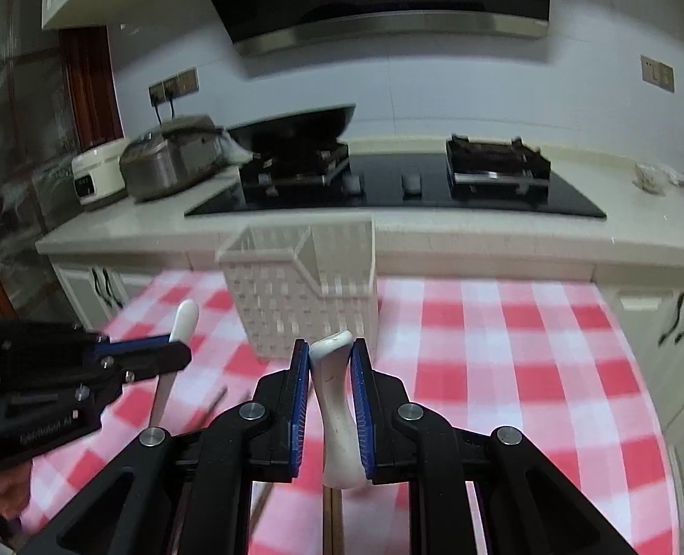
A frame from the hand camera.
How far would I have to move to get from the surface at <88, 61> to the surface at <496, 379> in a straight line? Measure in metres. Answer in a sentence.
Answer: Between the surface at <88, 61> and the surface at <496, 379>, the distance is 1.767 m.
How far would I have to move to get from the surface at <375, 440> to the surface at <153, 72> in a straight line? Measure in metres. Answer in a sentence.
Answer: Between the surface at <375, 440> and the surface at <153, 72>, the distance is 1.426 m.
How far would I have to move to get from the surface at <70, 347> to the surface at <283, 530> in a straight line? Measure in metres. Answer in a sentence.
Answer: Between the surface at <70, 347> and the surface at <283, 530>, the distance is 0.207 m.
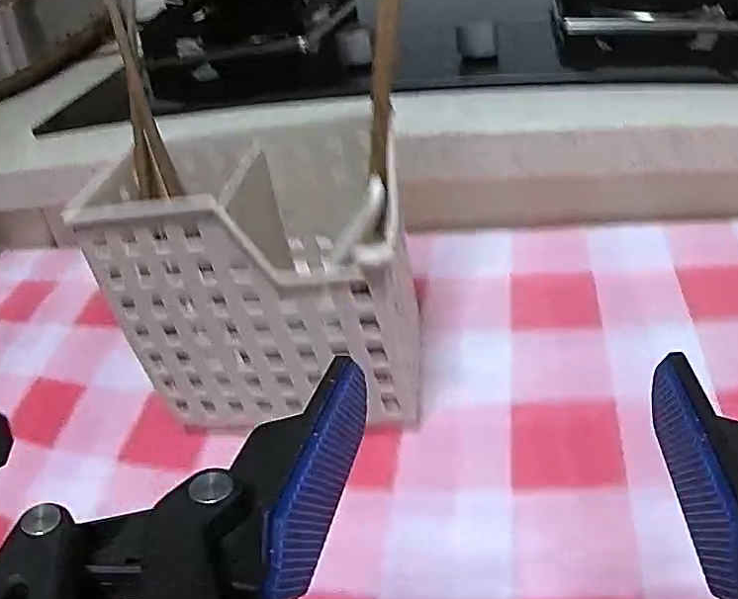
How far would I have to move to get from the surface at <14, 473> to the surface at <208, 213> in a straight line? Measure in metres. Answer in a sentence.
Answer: Between the surface at <14, 473> and the surface at <208, 213>, the distance is 0.245 m.
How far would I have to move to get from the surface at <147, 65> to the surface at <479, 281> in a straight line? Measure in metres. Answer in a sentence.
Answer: Between the surface at <147, 65> and the surface at <479, 281>, the distance is 0.477 m.
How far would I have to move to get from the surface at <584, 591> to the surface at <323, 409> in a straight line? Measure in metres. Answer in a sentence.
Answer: Between the surface at <584, 591> and the surface at <323, 409>, the distance is 0.184 m.
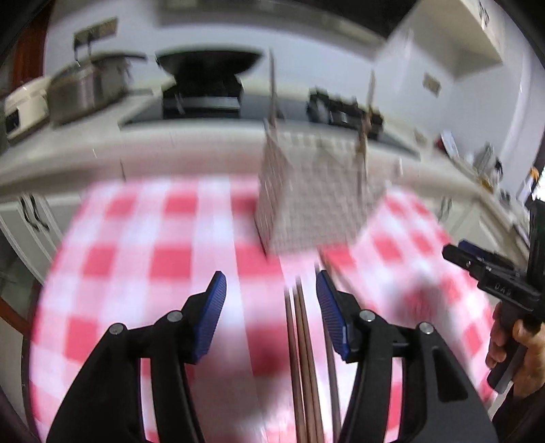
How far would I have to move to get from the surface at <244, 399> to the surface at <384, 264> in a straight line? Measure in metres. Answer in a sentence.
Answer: Between the surface at <244, 399> and the surface at <384, 264>, the distance is 0.275 m.
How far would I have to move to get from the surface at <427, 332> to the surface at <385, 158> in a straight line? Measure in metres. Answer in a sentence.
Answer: Between the surface at <427, 332> and the surface at <385, 158>, the distance is 0.430 m.
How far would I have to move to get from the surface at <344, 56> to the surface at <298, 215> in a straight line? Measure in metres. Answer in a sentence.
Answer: Between the surface at <344, 56> and the surface at <298, 215>, the distance is 0.931 m.
